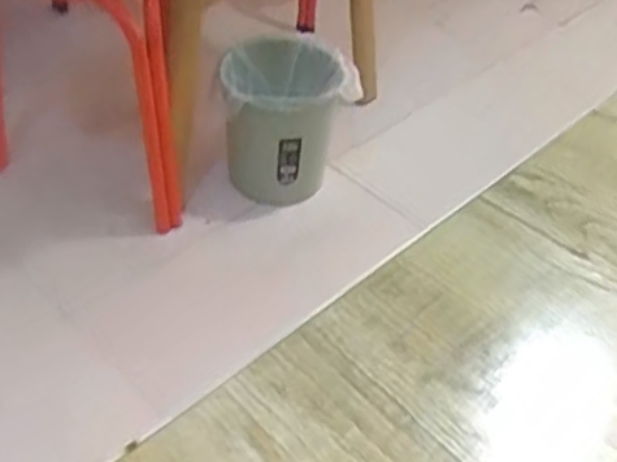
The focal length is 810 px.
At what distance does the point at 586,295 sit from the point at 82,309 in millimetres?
1203

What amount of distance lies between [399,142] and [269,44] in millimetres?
322

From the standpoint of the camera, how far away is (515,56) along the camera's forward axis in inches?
77.89

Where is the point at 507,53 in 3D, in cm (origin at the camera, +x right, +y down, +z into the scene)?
(48.7, -43.5, 199.5)

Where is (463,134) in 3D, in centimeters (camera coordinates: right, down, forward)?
(31.7, -19.9, 167.1)

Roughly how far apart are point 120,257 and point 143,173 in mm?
171

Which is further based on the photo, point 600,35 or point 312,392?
point 600,35

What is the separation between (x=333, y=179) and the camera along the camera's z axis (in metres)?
1.580

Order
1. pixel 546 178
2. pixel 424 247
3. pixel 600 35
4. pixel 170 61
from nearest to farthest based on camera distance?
pixel 424 247 → pixel 546 178 → pixel 170 61 → pixel 600 35

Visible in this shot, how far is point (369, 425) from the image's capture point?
0.344 metres

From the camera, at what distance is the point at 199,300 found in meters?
1.499

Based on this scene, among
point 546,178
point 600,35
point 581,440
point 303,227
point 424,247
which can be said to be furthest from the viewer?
point 600,35

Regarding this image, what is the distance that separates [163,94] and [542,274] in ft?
3.507

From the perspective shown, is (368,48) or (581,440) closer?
(581,440)

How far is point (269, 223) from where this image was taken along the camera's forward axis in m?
1.537

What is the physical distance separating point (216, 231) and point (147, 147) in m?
0.198

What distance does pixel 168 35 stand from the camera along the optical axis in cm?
132.0

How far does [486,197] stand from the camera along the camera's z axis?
1.473 ft

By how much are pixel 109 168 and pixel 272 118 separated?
0.306m

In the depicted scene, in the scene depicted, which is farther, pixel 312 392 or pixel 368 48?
pixel 368 48

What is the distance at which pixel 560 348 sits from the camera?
0.379 m

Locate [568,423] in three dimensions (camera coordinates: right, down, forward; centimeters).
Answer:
(11.1, 8.3, 34.9)

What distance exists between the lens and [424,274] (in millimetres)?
408
